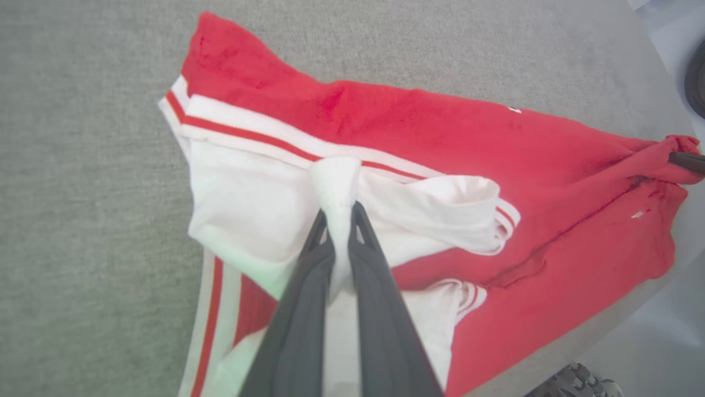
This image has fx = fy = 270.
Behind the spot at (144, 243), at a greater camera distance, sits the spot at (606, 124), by 14.7 cm.
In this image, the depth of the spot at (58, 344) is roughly 9.7 cm.
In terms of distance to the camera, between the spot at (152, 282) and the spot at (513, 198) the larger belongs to the spot at (513, 198).
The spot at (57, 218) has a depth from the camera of 10.4 cm.
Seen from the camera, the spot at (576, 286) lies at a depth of 20.1 cm.
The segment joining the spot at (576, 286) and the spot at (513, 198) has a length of 9.3 cm.
